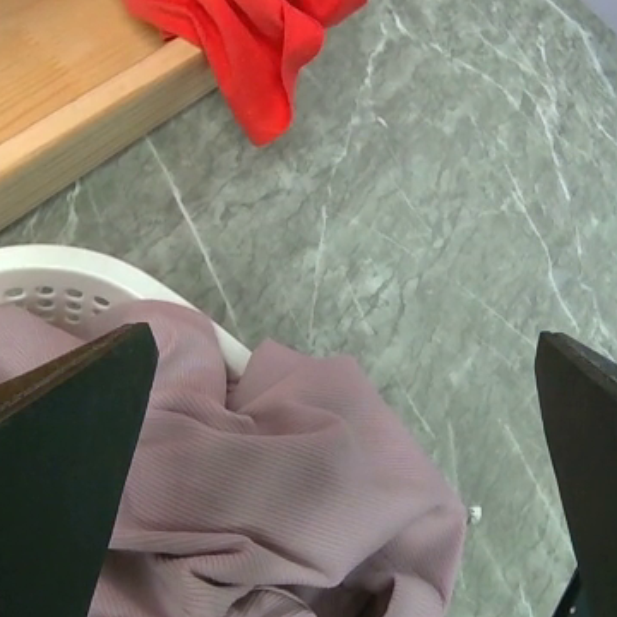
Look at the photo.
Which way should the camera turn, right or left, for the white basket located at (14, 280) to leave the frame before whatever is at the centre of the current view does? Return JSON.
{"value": "right"}

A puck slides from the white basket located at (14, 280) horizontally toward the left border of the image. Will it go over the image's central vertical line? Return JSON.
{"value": "no"}

